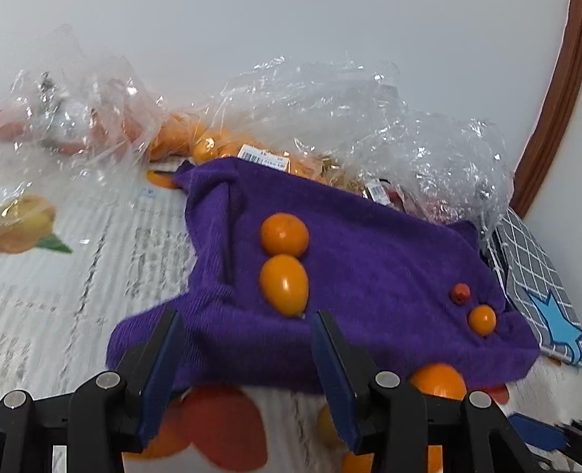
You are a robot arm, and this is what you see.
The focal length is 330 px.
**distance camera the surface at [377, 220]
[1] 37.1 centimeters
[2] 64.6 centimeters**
1

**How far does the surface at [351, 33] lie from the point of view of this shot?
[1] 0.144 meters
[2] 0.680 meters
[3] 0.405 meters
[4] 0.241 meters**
3

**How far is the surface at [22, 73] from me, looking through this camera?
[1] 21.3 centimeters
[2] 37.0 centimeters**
1

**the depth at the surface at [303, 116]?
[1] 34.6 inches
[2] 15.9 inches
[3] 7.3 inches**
2

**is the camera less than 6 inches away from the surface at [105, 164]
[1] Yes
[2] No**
2

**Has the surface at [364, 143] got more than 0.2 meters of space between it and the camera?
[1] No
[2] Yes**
2

